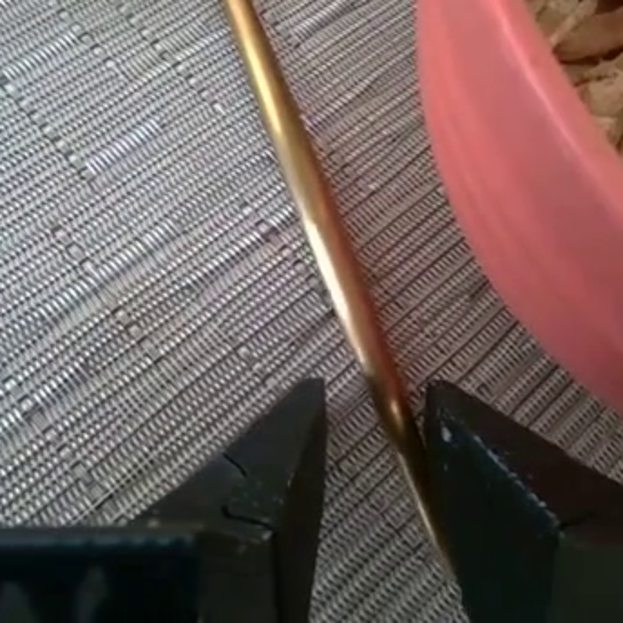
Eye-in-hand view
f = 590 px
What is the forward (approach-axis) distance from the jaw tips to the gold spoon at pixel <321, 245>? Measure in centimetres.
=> 1.2 centimetres
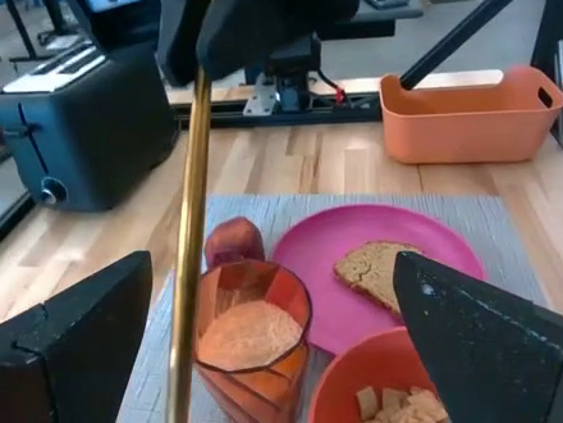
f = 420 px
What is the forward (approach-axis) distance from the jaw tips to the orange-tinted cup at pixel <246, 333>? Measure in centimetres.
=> 14.4 centimetres
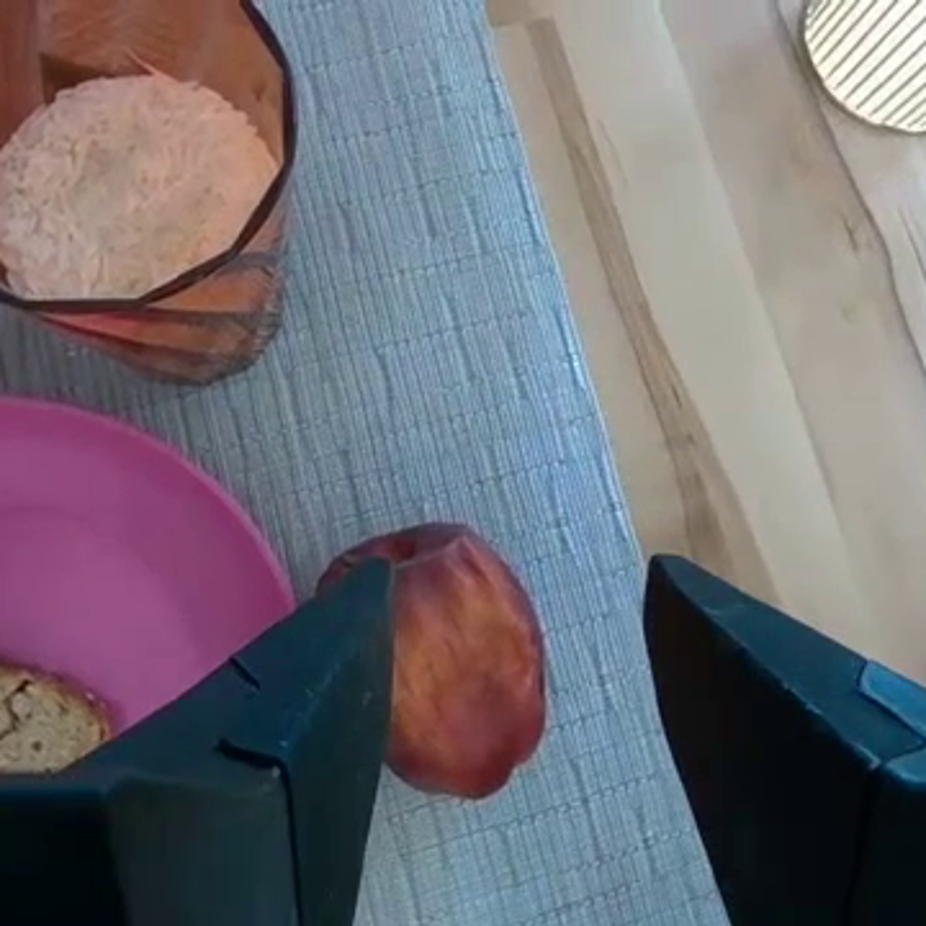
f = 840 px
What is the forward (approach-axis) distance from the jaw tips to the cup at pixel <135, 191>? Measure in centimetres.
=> 13.1 centimetres
